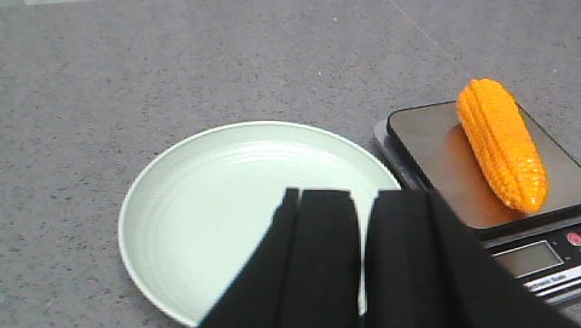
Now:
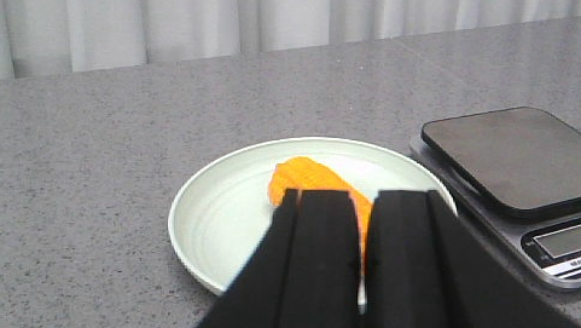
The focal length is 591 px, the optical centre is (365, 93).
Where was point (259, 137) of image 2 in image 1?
[221, 105]
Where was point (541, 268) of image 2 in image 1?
hidden
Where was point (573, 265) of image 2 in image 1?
hidden
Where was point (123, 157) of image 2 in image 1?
[77, 125]
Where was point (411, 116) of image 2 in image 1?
[380, 88]
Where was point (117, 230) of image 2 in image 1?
[68, 218]
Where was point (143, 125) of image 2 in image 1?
[99, 82]
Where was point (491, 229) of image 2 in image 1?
hidden
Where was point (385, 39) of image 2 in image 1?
out of view
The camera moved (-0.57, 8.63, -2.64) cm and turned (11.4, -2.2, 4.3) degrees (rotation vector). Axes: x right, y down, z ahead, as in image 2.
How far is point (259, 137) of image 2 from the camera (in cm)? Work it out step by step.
Same point in image 1: (221, 105)
Lens distortion: small
With the camera's turn undone = (221, 105) rotated by (-11.4, 2.2, -4.3) degrees = (247, 234)
Disparity in y = 234 - 137 = 97 px
Pixels from centre = 234 - 93 = 141 px
Depth = (focal length * move down - pixels from centre * move ahead) / disparity = (591 * 8.63 - 141 * (-2.64)) / 97 = (5100.33 - (-372.24)) / 97 = 5472.57 / 97 = 56.4 cm
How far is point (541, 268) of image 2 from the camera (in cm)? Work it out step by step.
Same point in image 1: hidden, so can't triangulate
Depth by eye ~ 38.4 cm
